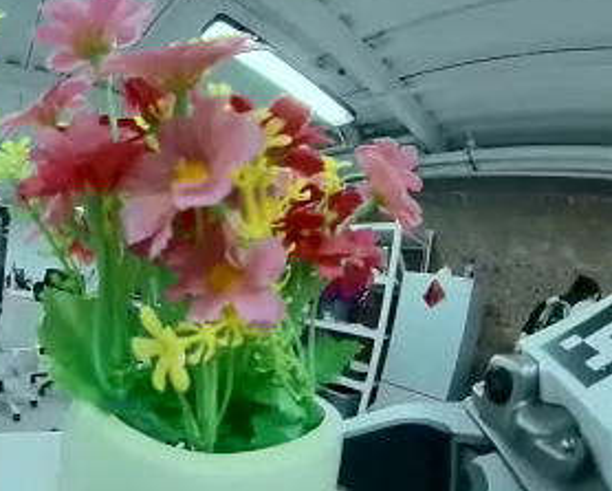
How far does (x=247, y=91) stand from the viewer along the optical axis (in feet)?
10.041

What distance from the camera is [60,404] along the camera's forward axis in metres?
1.953

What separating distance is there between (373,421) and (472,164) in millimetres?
3141

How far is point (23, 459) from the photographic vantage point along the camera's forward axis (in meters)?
0.284

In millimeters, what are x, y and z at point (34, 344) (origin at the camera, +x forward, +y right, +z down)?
(1787, -1929, 599)

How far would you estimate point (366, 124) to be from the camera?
340.1 centimetres

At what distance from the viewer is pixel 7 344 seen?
173.7cm

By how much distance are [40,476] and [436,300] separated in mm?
2539

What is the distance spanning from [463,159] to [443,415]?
302.9 centimetres

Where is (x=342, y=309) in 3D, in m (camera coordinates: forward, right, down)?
(3.330, 0.364, 0.602)

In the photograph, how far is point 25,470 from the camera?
0.262 m

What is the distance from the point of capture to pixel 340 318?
328.0 centimetres

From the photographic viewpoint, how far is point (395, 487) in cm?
16.6

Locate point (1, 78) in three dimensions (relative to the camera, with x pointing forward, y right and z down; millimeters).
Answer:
(2127, -2338, -1698)

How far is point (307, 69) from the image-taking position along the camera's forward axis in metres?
2.676

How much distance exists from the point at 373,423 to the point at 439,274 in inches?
98.76

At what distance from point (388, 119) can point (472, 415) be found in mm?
3422
